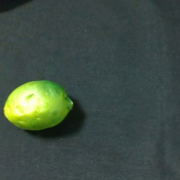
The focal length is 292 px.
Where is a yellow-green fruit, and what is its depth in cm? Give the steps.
Location: (38, 105)
Opposite edges: (17, 126), (58, 85)
Size in pixels = √((58 - 17)² + (126 - 85)²) = 58 px
Physical size ≈ 7.4 cm
Depth = focal length × physical size / size in pixels = 292 × 7.4 / 58 = 37.3 cm
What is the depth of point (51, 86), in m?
0.37
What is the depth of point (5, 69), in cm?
44.0
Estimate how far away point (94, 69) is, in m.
0.44
